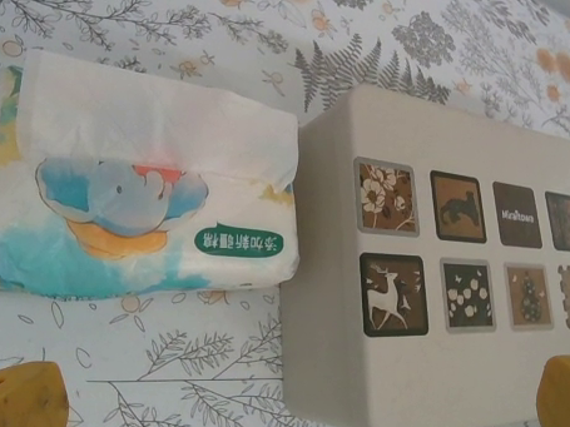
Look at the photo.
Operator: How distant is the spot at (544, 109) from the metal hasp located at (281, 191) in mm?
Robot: I'd need a view that shows the metal hasp, and this one doesn't.
